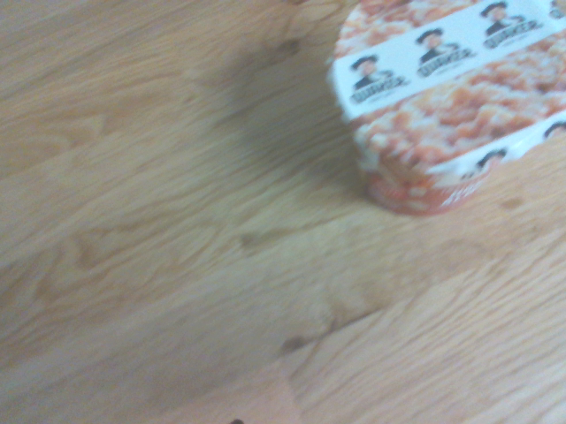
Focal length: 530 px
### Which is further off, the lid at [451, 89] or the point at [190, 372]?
point at [190, 372]

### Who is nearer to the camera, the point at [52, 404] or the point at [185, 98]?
point at [52, 404]

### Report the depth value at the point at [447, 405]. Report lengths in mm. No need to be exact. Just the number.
241

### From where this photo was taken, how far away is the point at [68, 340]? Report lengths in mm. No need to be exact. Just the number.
271

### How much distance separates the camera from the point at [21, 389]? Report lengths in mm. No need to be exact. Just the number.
265

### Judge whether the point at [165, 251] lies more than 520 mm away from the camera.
no

